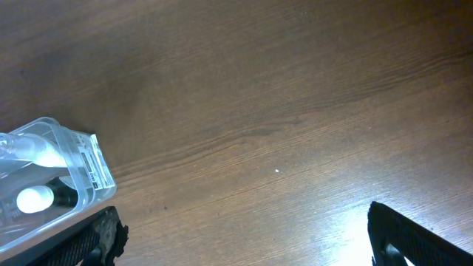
Test item: indicate whether the white cap is located left or right of the gripper. Left.
To get my fingers lined up with the container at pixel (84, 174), which way and how far do I move sideways? Left by 8.1 inches.
Suppose you drive the end effector forward by 10 inches. Would you still come up short of the white cap? Yes or no? No.
Along the approach axis only, how far from the fingertips to the container? About 7.8 inches.
